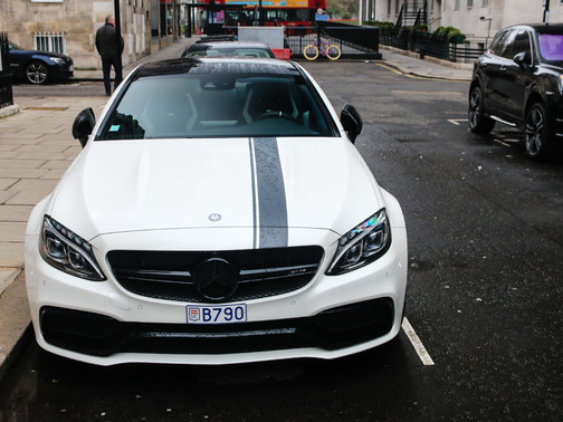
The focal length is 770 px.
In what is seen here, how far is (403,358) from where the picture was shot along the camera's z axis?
167 inches

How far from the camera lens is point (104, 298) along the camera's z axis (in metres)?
3.57

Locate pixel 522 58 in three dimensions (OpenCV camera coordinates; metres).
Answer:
(3.42, -2.17, 11.03)

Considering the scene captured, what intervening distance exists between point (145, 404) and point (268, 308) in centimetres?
79

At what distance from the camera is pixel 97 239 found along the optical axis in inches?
144

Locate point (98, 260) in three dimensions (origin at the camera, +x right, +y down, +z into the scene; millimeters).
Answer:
(-865, 235, 3621)

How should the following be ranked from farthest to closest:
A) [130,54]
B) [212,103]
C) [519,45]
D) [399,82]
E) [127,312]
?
[130,54]
[399,82]
[519,45]
[212,103]
[127,312]

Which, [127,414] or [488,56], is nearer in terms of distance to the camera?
[127,414]

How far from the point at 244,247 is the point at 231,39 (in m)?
19.6

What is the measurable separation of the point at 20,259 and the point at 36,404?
7.18 feet

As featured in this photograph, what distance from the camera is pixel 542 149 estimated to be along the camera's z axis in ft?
34.1

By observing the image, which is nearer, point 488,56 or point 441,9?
point 488,56

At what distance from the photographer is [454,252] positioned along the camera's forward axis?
248 inches

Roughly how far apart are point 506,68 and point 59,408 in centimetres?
976

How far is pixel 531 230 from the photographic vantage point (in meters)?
7.06

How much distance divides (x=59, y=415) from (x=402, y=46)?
139 feet

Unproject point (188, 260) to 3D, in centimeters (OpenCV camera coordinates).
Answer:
(-44, 23, 358)

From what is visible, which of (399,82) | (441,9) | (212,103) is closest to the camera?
(212,103)

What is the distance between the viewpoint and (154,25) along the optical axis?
46598 mm

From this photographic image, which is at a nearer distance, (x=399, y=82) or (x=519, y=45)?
(x=519, y=45)

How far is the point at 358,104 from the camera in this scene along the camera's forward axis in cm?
1800

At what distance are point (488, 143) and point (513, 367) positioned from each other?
8.72 metres

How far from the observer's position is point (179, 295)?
3.59 m
